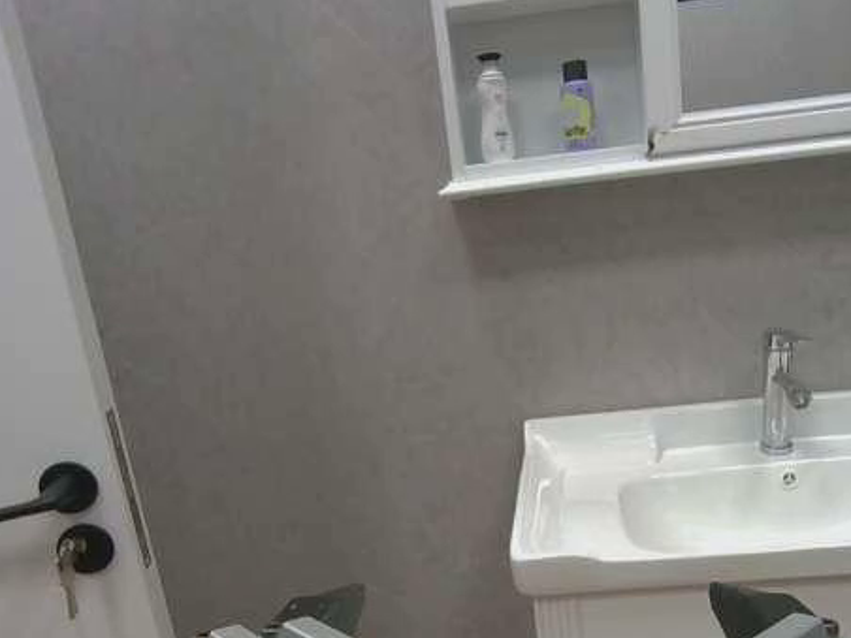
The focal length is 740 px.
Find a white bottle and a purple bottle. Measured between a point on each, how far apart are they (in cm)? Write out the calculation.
White bottle: at (490, 87), depth: about 103.5 cm
Purple bottle: at (578, 108), depth: about 102.2 cm
Difference in the image plane: about 12.8 cm
Depth difference = 103.5 - 102.2 = 1.3 cm
Straight-line distance = sqrt(difference in the image plane^2 + depth difference^2) = sqrt(12.8^2 + 1.3^2) = 12.9 cm
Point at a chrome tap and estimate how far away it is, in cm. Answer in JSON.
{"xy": [787, 394], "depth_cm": 103.8}
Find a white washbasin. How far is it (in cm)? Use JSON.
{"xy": [658, 497], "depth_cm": 111.2}
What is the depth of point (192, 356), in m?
1.253
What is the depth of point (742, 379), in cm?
119.6
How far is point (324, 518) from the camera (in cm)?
131.7
